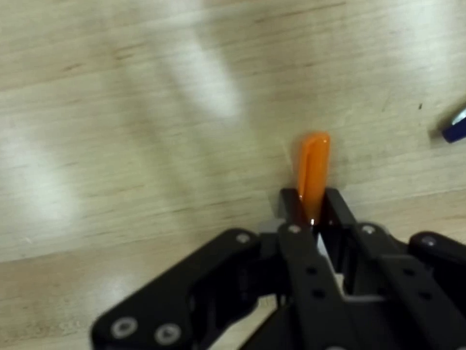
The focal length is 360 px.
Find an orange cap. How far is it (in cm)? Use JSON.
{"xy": [315, 144], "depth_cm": 15.3}
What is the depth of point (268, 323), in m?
0.086
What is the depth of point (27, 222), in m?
0.175
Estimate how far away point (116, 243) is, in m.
0.178
